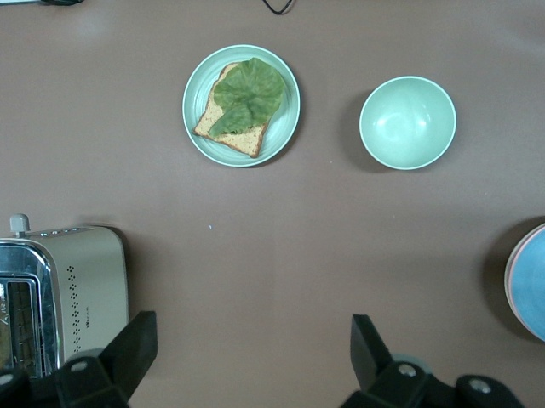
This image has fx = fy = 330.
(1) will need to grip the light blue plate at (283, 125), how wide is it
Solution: about 7.8 inches
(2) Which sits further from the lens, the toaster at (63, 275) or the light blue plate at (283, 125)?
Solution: the light blue plate
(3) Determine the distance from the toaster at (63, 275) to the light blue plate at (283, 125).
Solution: about 15.6 inches
